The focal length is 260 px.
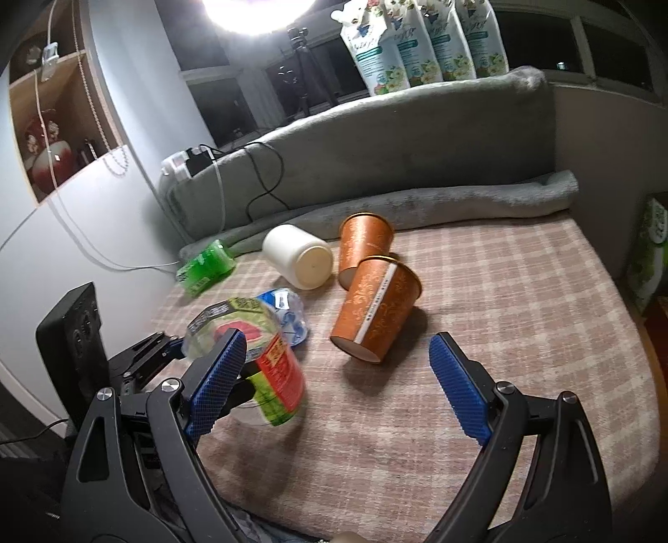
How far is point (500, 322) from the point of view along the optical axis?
8.11 inches

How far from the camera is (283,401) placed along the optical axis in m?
0.175

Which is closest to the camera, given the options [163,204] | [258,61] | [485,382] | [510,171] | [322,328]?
[485,382]

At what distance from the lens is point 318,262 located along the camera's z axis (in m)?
0.330

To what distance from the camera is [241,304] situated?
18.1 cm

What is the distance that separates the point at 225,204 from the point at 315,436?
48.1 centimetres

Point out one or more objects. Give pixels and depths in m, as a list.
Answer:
- grey blanket roll (418, 209): 0.355 m

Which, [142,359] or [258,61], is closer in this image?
[142,359]

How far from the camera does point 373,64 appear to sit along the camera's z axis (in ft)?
1.179

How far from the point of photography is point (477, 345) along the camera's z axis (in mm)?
200

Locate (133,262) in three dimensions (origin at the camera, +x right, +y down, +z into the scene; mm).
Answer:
(-505, -5, 496)

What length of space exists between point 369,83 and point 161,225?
0.619 metres

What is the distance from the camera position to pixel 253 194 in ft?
1.555

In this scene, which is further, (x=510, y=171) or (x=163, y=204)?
(x=163, y=204)

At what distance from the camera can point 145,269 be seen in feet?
1.732

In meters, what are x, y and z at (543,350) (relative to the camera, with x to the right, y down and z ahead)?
(0.182, 0.076, 0.161)

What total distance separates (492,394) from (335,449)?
6.36 inches

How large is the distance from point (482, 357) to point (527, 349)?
0.045 meters
